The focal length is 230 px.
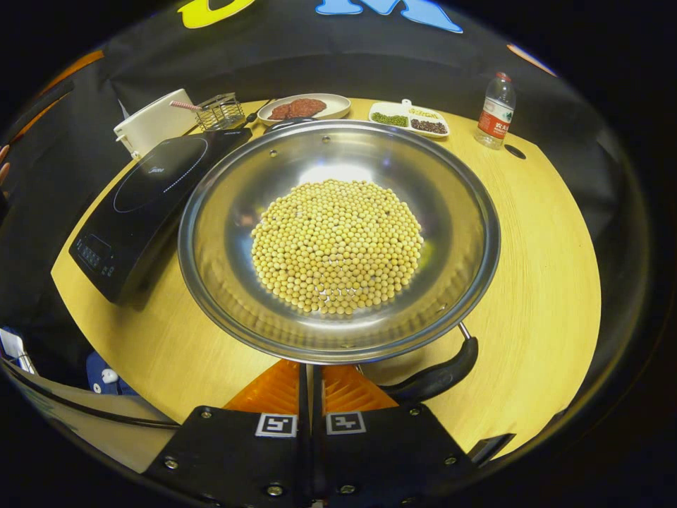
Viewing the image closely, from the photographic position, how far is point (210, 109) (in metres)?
0.323

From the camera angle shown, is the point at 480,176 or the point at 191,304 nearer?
the point at 191,304

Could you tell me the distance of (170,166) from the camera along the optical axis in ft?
0.831

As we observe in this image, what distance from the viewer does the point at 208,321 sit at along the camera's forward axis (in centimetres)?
18.1

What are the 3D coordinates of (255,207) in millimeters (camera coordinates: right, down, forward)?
(-76, -50, 196)

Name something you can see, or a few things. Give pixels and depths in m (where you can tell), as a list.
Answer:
- steel pot [235,169]
- black induction cooktop [154,190]: 0.225 m
- round wooden table [542,247]
- water bottle [494,109]
- white toaster [154,120]: 0.308 m
- wire basket [222,109]

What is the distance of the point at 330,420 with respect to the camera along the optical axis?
0.201 ft

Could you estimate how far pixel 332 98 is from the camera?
422mm

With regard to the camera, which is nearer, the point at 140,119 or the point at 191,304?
the point at 191,304

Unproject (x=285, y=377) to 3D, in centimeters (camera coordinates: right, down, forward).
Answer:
(-2.5, 7.3, 9.9)

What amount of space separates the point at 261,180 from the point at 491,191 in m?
0.314

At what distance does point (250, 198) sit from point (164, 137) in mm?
466

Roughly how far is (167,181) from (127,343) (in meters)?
0.251

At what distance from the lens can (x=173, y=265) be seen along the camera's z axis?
212 mm

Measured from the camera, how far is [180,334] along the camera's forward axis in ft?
0.562

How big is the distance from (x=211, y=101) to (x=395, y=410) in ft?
2.167

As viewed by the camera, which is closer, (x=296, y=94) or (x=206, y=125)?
(x=206, y=125)

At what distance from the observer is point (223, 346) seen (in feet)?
0.550
